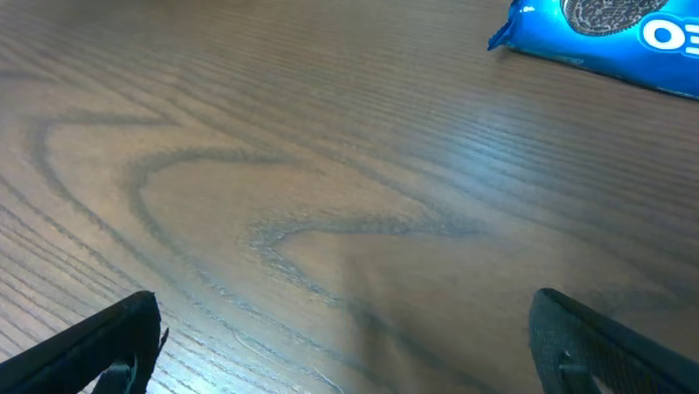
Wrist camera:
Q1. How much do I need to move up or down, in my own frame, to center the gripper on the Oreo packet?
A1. Moving 2.4 inches up aligns it.

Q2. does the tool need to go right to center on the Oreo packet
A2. yep

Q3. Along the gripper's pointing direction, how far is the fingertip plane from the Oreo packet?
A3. Something like 5.0 inches.

